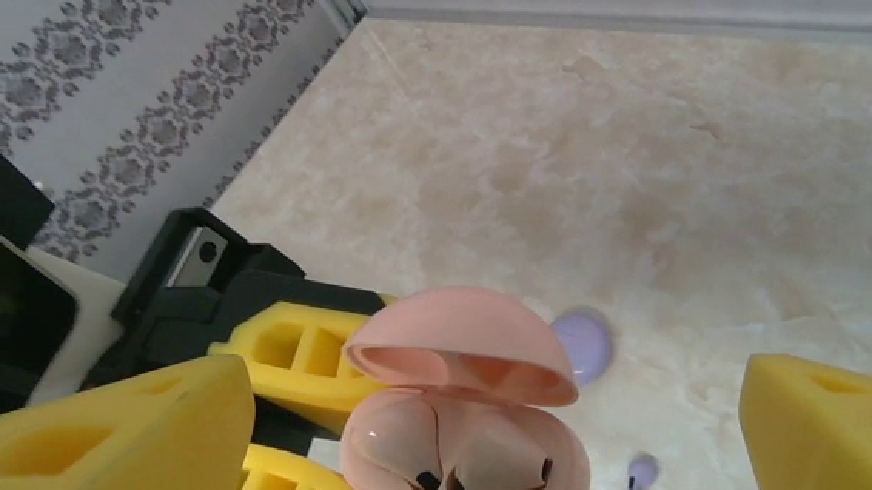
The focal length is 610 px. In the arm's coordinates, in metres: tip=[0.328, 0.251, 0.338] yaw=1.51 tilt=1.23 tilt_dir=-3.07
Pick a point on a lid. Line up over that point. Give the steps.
Lid: pixel (456, 338)
Going straight down, the gripper lands at: (547, 436)
Gap right in the image: about -0.011 m
Gap up in the image: about 0.012 m
Image right, in the arm's axes = (cos(yaw), sin(yaw)) = (cos(1.51), sin(1.51)) = (0.061, 0.998)
Image up, in the arm's axes = (-sin(yaw), cos(yaw)) = (-0.998, 0.061)
Move = gap right * image right + gap up * image up = -0.011 * (0.061, 0.998) + 0.012 * (-0.998, 0.061) = (-0.013, -0.010) m
Goal = tip + move = (0.328, 0.251) + (-0.013, -0.010) = (0.315, 0.241) m
Distance to move = sqrt((-0.013)^2 + (-0.010)^2) = 0.016 m
Already lined up (within 0.02 m)? 0.016 < 0.02, so yes
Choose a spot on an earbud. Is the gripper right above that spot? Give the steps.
Earbud: pixel (398, 441)
Going straight down, the gripper lands at: (547, 436)
Gap right in the image: about -0.027 m
Gap up in the image: about -0.001 m
Image right, in the arm's axes = (cos(yaw), sin(yaw)) = (cos(1.51), sin(1.51)) = (0.061, 0.998)
Image up, in the arm's axes = (-sin(yaw), cos(yaw)) = (-0.998, 0.061)
Move = gap right * image right + gap up * image up = -0.027 * (0.061, 0.998) + (-0.001) * (-0.998, 0.061) = (-0.001, -0.027) m
Goal = tip + move = (0.328, 0.251) + (-0.001, -0.027) = (0.327, 0.224) m
Distance to move = sqrt((-0.001)^2 + (-0.027)^2) = 0.027 m
Lined up (within 0.02 m)? 0.027 >= 0.02, so no
